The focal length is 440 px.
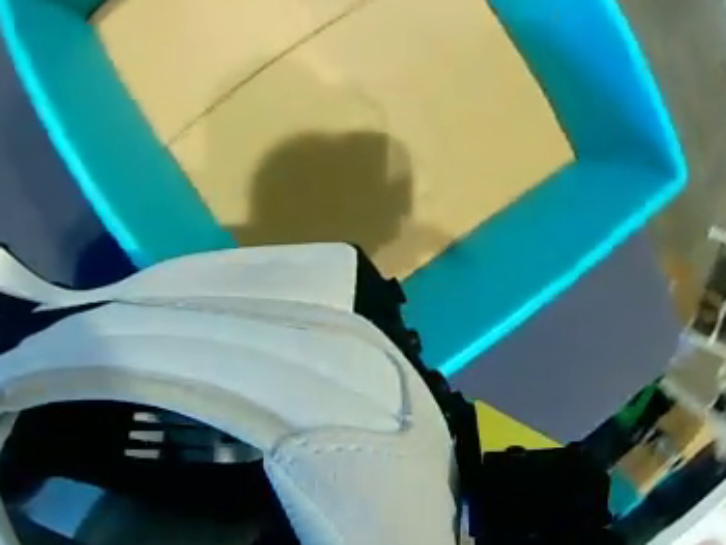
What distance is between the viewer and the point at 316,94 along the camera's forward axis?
0.317m

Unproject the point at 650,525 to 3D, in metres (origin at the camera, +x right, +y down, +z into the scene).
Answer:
(0.840, 0.822, 0.975)

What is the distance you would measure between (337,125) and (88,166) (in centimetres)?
19.3

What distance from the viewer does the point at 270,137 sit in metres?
0.324

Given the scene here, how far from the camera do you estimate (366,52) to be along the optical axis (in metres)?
0.309

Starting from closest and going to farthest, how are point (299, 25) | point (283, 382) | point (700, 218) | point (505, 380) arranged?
point (283, 382), point (299, 25), point (505, 380), point (700, 218)

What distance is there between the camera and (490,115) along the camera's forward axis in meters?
0.332

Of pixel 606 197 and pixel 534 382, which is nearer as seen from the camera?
pixel 606 197

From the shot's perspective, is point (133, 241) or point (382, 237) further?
point (382, 237)

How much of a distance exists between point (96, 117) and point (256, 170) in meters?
0.137

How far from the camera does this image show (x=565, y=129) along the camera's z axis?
0.336 m

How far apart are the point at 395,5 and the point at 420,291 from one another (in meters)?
0.228

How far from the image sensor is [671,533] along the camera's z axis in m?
0.779

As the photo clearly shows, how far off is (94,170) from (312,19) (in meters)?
0.200

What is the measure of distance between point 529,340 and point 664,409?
1035 millimetres

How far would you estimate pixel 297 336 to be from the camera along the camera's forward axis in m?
0.089

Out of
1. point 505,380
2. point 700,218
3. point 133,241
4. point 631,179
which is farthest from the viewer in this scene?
point 700,218

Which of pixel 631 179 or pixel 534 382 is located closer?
pixel 631 179

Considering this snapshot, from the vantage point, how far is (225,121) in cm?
31.6

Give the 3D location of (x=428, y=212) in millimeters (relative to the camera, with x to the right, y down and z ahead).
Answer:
(53, -49, 355)

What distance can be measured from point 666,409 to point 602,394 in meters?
0.906

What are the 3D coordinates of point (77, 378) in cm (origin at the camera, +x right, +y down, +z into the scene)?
(-6.3, 2.3, 7.8)

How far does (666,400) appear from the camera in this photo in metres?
1.072
